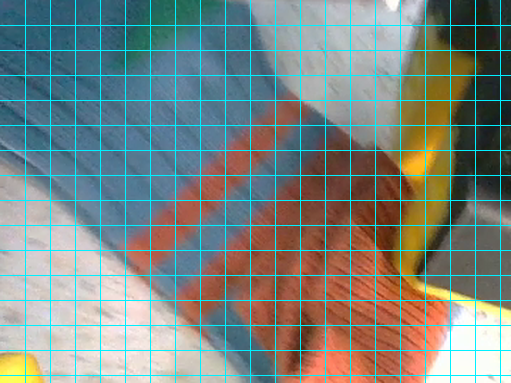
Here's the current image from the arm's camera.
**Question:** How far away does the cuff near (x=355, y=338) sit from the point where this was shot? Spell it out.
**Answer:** fourteen centimetres

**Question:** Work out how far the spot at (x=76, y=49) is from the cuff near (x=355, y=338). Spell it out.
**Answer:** twelve centimetres

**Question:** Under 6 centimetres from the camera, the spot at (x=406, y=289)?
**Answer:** no

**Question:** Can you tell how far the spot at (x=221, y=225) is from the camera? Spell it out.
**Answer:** sixteen centimetres

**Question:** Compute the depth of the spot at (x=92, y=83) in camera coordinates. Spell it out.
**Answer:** seventeen centimetres

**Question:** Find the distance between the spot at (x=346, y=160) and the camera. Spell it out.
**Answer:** seventeen centimetres

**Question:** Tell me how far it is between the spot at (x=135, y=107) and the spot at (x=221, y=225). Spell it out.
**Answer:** four centimetres

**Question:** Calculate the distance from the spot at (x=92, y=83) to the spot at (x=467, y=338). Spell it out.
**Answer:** fourteen centimetres

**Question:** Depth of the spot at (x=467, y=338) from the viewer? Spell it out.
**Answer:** seventeen centimetres

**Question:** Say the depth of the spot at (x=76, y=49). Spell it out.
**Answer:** seventeen centimetres

